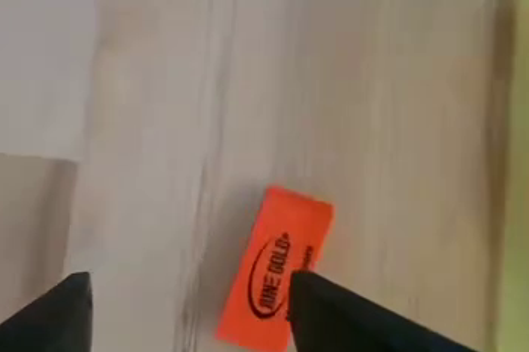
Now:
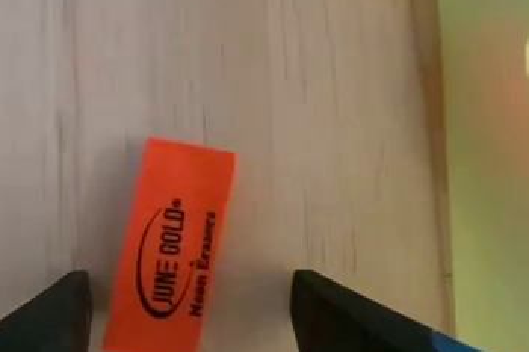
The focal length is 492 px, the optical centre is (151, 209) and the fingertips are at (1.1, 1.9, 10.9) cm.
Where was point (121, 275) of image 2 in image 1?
[237, 283]
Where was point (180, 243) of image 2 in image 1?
[284, 266]
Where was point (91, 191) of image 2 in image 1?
[221, 219]
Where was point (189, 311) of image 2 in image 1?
[284, 316]
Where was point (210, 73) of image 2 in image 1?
[322, 144]
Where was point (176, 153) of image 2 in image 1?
[288, 199]
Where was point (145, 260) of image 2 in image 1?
[256, 274]
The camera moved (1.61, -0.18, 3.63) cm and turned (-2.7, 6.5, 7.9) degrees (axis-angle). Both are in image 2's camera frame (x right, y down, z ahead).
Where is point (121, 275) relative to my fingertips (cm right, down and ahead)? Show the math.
Same point in image 1: (237, 283)
Lens distortion: small
Corrected for the turn = (237, 283) rotated by (2.7, -6.5, -7.9) degrees = (188, 250)
Shift in x = 188 − 121 = 67 px
Pixels from centre = 188 − 151 = 37 px
Depth = (focal length × move right − pixels from centre × move ahead) / shift = (492 × 1.61 − 37 × 3.63) / 67 = (792.12 − 134.31) / 67 = 657.81 / 67 = 9.8 cm
Right of the camera = (x − centre x) × depth / focal length = (121 − 151) × 9.8 / 492 = -0.6 cm
Down from the camera = (y − centre y) × depth / focal length = (275 − 209) × 9.8 / 492 = 1.3 cm
Offset = (right, down, depth) − fingertips = (-0.6, 1.3, 9.8) − (1.1, 1.9, 10.9) = (-1.7, -0.6, -1.1) cm
Between the fingers? yes
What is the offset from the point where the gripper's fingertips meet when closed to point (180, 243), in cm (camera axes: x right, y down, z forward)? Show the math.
Same point in image 1: (284, 266)
Lens distortion: small
Corrected for the turn = (284, 266) rotated by (2.7, -6.5, -7.9) degrees = (230, 227)
Shift in x = 230 − 180 = 50 px
Pixels from centre = 230 − 151 = 79 px
Depth = (focal length × move right − pixels from centre × move ahead) / shift = (492 × 1.61 − 79 × 3.63) / 50 = (792.12 − 286.77) / 50 = 505.35 / 50 = 10.1 cm
Right of the camera = (x − centre x) × depth / focal length = (180 − 151) × 10.1 / 492 = 0.6 cm
Down from the camera = (y − centre y) × depth / focal length = (243 − 209) × 10.1 / 492 = 0.7 cm
Offset = (right, down, depth) − fingertips = (0.6, 0.7, 10.1) − (1.1, 1.9, 10.9) = (-0.5, -1.2, -0.8) cm
Between the fingers? maybe
